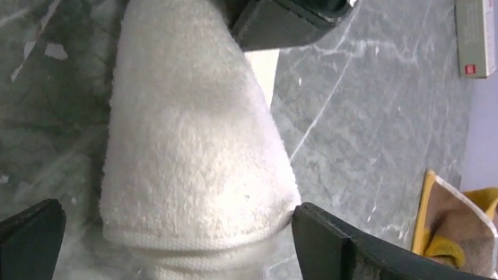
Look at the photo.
### What's the z-distance of the white towel at <199, 197> from the camera in inches?
5.1 inches

### how far sideways is the white towel at <199, 197> from the tool tip
Measure in inches.
right 0.3 inches

